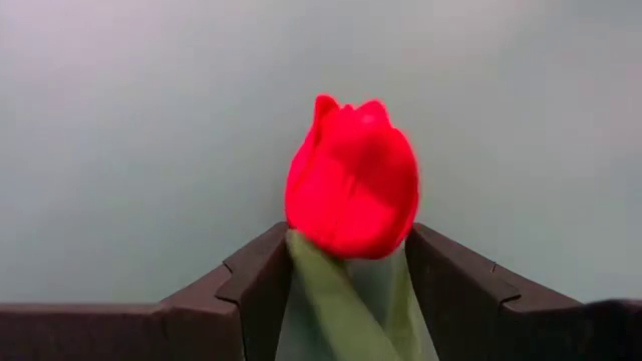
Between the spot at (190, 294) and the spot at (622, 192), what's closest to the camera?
the spot at (190, 294)
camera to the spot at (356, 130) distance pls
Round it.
3 in
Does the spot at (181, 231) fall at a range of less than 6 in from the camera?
yes
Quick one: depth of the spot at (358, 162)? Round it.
3 in
